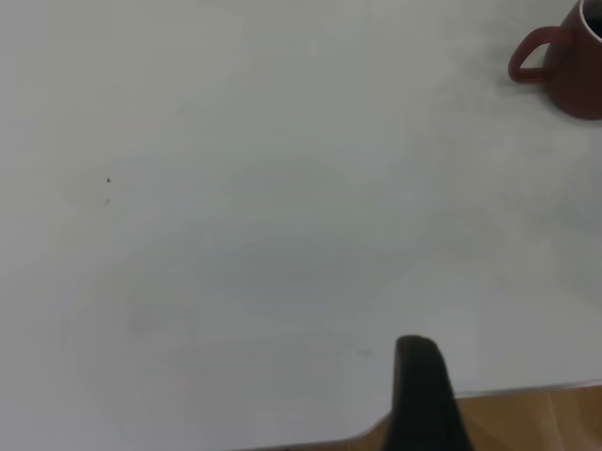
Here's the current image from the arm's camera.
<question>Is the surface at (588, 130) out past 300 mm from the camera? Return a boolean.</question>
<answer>true</answer>
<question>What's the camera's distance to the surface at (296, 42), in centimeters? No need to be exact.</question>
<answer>about 59 cm</answer>
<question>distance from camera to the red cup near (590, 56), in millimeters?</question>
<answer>about 486 mm</answer>
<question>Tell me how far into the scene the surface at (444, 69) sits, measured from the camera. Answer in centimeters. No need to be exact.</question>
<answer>about 57 cm</answer>
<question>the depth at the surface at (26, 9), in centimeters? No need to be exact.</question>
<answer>about 62 cm</answer>
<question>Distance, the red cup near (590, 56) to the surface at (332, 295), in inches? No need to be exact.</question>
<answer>about 11 in</answer>
